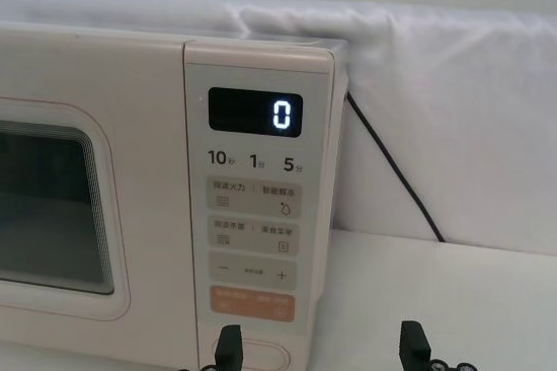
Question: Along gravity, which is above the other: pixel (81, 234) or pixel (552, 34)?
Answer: pixel (552, 34)

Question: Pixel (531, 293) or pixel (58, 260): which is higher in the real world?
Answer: pixel (58, 260)

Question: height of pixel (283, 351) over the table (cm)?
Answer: 5.1

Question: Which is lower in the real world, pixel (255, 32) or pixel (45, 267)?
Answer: pixel (45, 267)

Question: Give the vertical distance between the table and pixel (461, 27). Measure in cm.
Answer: 28.1

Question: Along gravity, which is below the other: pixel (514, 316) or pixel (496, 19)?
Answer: pixel (514, 316)

